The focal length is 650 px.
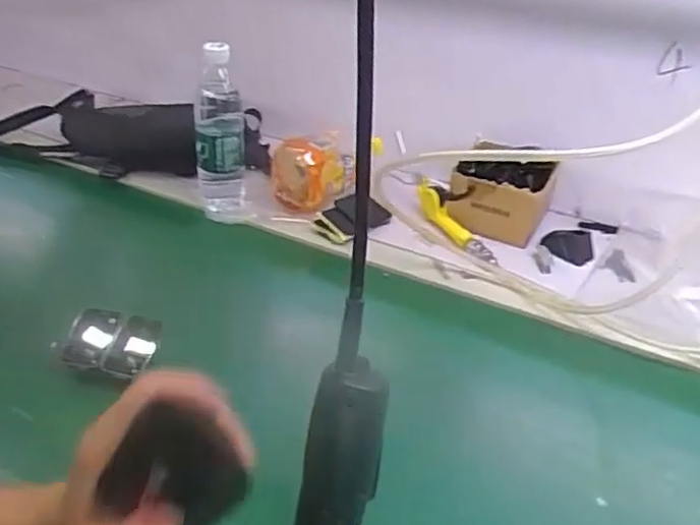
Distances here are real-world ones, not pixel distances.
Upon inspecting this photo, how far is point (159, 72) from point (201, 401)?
1074mm

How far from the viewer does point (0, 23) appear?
1186 millimetres

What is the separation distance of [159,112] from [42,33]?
0.343m

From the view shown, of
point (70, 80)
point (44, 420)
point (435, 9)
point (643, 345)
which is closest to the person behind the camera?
point (44, 420)

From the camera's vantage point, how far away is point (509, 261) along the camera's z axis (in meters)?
0.885

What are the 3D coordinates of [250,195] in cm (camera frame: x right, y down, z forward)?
(-14.4, -9.7, 94.5)

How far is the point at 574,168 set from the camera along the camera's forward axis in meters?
0.955

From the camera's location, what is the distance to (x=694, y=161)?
85.5 cm

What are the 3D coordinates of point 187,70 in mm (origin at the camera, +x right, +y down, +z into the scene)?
(-313, -370, 1253)

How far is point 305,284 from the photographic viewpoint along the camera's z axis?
812mm

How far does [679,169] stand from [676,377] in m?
0.328

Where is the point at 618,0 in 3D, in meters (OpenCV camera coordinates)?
(0.344, -0.336, 0.833)

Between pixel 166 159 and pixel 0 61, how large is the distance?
503 mm

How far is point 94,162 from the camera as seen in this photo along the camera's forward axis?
992mm

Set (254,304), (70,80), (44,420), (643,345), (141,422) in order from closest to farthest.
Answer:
(141,422), (44,420), (643,345), (254,304), (70,80)

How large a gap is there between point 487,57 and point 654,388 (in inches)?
20.19

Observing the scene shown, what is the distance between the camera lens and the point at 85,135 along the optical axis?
1.051 meters

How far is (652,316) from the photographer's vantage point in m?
0.735

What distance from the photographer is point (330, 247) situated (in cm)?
86.5

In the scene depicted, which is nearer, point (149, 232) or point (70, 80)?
point (149, 232)

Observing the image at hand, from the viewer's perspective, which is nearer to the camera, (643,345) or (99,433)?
(99,433)

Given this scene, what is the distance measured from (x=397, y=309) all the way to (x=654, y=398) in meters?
0.284

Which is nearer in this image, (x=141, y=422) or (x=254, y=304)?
(x=141, y=422)
